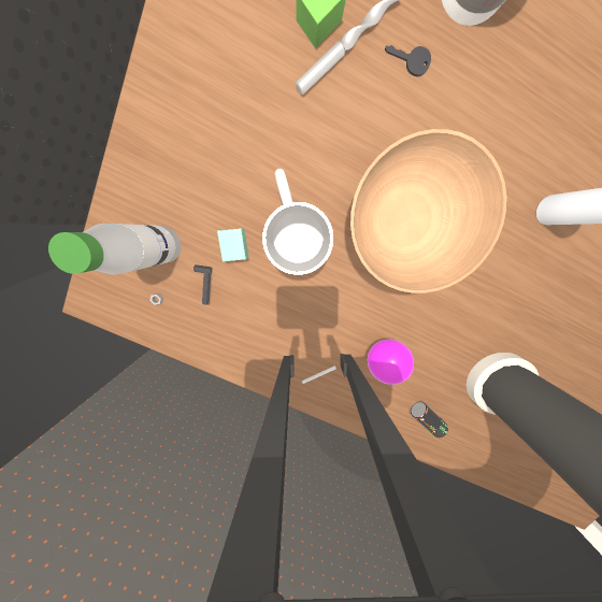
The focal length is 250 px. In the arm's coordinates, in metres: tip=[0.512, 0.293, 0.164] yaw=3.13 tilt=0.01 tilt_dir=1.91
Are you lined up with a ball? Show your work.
Ball: pixel (390, 361)
Spot straight below the gripper: (308, 298)
Offset right in the picture ≈ 0.094 m
Offset up in the picture ≈ -0.066 m
Picture right, in the arm's axes = (cos(yaw), sin(yaw)) = (cos(3.13), sin(3.13)) = (-1.000, 0.012)
Picture up, in the arm's axes = (-sin(yaw), cos(yaw)) = (-0.012, -1.000)
Move = offset right × picture right + offset up × picture up = 0.094 × (-1.000, 0.012) + (-0.066) × (-0.012, -1.000) = (-0.093, 0.067) m
Goal = tip + move = (0.512, 0.293) + (-0.093, 0.067) = (0.419, 0.360) m
Distance to move = √((-0.093)² + 0.067²) = 0.115 m
Lined up (within 0.02 m)? 0.115 ≥ 0.02, so no
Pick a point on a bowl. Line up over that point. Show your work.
Bowl: pixel (428, 211)
Spot straight below the gripper: (308, 298)
Offset right in the picture ≈ 0.145 m
Offset up in the picture ≈ 0.105 m
Picture right, in the arm's axes = (cos(yaw), sin(yaw)) = (cos(3.13), sin(3.13)) = (-1.000, 0.012)
Picture up, in the arm's axes = (-sin(yaw), cos(yaw)) = (-0.012, -1.000)
Move = offset right × picture right + offset up × picture up = 0.145 × (-1.000, 0.012) + 0.105 × (-0.012, -1.000) = (-0.146, -0.103) m
Goal = tip + move = (0.512, 0.293) + (-0.146, -0.103) = (0.366, 0.190) m
Distance to move = √((-0.146)² + (-0.103)²) = 0.179 m
Lined up already (within 0.02 m)? 0.179 ≥ 0.02, so no
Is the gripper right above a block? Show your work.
Block: pixel (232, 244)
Spot straight below the gripper: (308, 298)
Offset right in the picture ≈ -0.087 m
Offset up in the picture ≈ 0.074 m
Picture right, in the arm's axes = (cos(yaw), sin(yaw)) = (cos(3.13), sin(3.13)) = (-1.000, 0.012)
Picture up, in the arm's axes = (-sin(yaw), cos(yaw)) = (-0.012, -1.000)
Move = offset right × picture right + offset up × picture up = -0.087 × (-1.000, 0.012) + 0.074 × (-0.012, -1.000) = (0.086, -0.075) m
Goal = tip + move = (0.512, 0.293) + (0.086, -0.075) = (0.598, 0.218) m
Distance to move = √(0.086² + (-0.075)²) = 0.114 m
Lined up (within 0.02 m)? 0.114 ≥ 0.02, so no
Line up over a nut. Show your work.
Nut: pixel (158, 296)
Spot straight below the gripper: (308, 298)
Offset right in the picture ≈ -0.191 m
Offset up in the picture ≈ 0.012 m
Picture right, in the arm's axes = (cos(yaw), sin(yaw)) = (cos(3.13), sin(3.13)) = (-1.000, 0.012)
Picture up, in the arm's axes = (-sin(yaw), cos(yaw)) = (-0.012, -1.000)
Move = offset right × picture right + offset up × picture up = -0.191 × (-1.000, 0.012) + 0.012 × (-0.012, -1.000) = (0.191, -0.014) m
Goal = tip + move = (0.512, 0.293) + (0.191, -0.014) = (0.703, 0.279) m
Distance to move = √(0.191² + (-0.014)²) = 0.192 m
Lined up already (within 0.02 m)? 0.192 ≥ 0.02, so no
